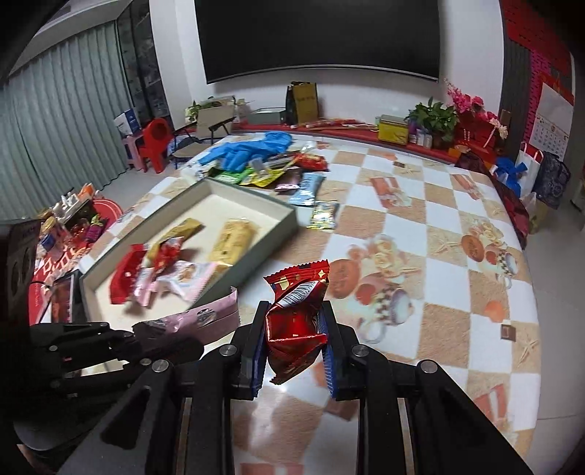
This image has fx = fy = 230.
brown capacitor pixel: Brown capacitor not found.
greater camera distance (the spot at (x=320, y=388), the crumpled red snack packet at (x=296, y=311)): The spot at (x=320, y=388).
